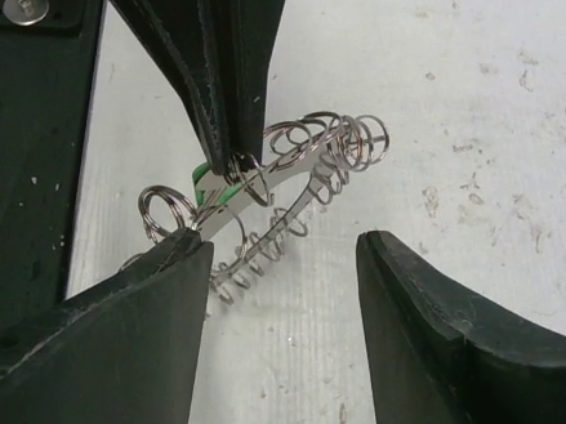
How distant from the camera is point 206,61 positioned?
14.8 centimetres

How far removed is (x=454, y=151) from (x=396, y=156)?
0.144 ft

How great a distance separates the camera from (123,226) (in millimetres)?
341

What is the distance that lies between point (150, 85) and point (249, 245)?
131 mm

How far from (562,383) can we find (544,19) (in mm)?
482

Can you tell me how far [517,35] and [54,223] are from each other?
373 millimetres

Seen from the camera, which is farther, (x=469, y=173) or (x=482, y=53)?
(x=482, y=53)

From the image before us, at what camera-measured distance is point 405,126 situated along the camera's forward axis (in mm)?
393

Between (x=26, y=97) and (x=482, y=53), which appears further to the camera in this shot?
(x=482, y=53)

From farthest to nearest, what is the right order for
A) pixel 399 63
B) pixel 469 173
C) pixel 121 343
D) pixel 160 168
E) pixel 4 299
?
pixel 399 63, pixel 469 173, pixel 160 168, pixel 4 299, pixel 121 343

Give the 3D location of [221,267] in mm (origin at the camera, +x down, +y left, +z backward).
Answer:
(33, 37, -338)

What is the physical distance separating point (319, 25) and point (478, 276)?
8.45 inches

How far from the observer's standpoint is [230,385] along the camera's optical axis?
0.32 m

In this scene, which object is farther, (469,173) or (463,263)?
(469,173)

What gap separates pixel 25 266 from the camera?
0.33 m

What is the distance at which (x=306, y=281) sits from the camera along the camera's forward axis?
0.34 meters

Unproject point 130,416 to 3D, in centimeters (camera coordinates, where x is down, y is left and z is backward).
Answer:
(2.9, 2.2, -8.2)

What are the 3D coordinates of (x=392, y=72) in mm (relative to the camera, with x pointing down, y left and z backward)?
(-103, -81, -408)

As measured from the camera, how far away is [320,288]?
34.3cm

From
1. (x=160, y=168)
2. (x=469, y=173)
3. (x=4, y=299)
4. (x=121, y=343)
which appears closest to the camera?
(x=121, y=343)

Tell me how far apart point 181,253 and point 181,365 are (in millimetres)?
23

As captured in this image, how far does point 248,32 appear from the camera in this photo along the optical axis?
14.4cm

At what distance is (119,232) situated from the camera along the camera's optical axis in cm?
34.0
